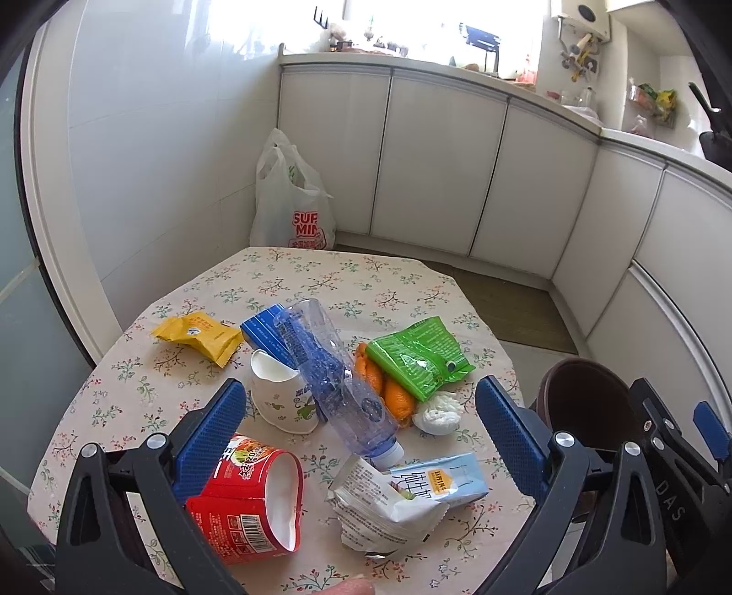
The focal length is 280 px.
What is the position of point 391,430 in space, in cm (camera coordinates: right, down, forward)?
(2.9, 12.0, 24.5)

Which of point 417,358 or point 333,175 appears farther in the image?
point 333,175

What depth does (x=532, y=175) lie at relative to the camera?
80.6 cm

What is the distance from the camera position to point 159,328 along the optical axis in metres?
0.32

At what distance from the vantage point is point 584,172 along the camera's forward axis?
728mm

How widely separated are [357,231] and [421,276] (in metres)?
0.60

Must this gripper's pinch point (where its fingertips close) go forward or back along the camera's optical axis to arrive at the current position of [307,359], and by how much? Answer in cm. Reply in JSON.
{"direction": "forward", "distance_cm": 11.0}

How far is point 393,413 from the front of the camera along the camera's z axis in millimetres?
286

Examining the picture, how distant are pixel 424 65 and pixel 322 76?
34.9 cm

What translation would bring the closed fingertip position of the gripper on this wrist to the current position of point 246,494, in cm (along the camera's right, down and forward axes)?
(-7.7, 9.4, 1.6)

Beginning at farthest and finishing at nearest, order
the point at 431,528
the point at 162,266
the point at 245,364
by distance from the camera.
the point at 162,266 > the point at 245,364 > the point at 431,528

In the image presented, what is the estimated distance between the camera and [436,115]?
767 mm

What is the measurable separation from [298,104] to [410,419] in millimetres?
1029

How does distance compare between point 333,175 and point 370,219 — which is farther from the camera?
point 370,219

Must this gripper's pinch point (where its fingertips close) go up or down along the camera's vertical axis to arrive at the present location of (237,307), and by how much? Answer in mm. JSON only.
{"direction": "up", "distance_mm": 27}

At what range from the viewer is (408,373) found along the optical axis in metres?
0.32

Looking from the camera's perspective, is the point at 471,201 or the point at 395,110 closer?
the point at 395,110

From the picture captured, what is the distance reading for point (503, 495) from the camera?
0.739ft

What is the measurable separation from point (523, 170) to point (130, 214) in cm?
116.0

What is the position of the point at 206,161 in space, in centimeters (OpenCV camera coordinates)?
(-40.8, -37.4, 59.7)

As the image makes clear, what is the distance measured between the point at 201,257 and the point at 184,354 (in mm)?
459

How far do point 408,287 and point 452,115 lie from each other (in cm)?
67.9

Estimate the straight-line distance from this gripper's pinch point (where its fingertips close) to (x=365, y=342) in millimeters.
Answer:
266

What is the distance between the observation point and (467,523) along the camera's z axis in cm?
20.3

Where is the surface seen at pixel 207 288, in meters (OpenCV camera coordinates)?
(-0.276, -0.026, 0.455)

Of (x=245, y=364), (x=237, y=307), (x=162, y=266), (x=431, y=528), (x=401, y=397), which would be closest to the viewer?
(x=431, y=528)

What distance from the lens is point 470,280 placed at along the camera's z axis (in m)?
1.07
